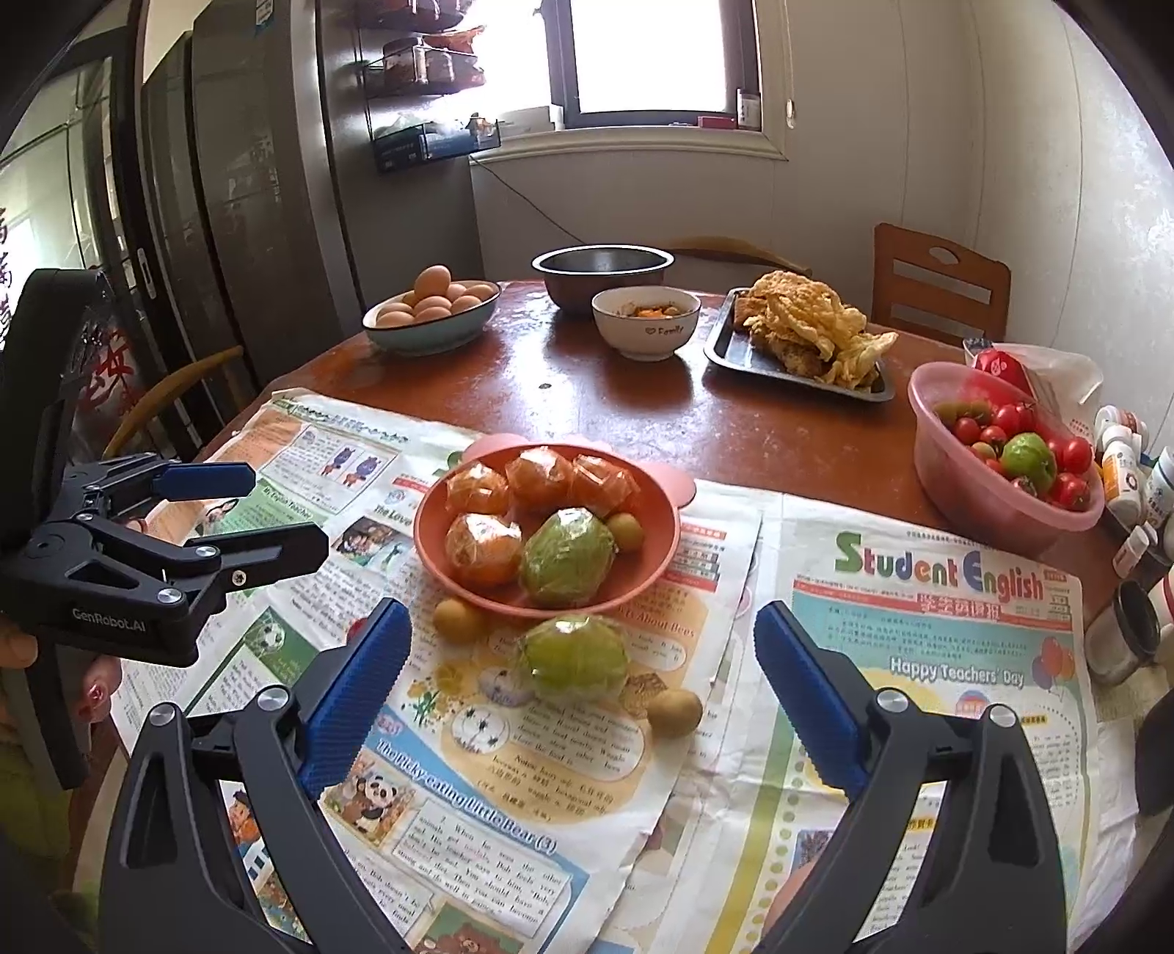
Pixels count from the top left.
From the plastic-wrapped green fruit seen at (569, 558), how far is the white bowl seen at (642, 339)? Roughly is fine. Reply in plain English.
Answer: The Euclidean distance from the plastic-wrapped green fruit seen at (569, 558) to the white bowl seen at (642, 339) measures 28 centimeters.
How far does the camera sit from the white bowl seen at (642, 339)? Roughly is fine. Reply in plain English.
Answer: The white bowl seen at (642, 339) has a depth from the camera of 43 centimeters.
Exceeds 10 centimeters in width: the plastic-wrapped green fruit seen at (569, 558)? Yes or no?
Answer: no
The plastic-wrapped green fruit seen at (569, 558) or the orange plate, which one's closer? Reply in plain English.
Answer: Looking at the orange plate and the plastic-wrapped green fruit seen at (569, 558), the camera sits closer to the plastic-wrapped green fruit.
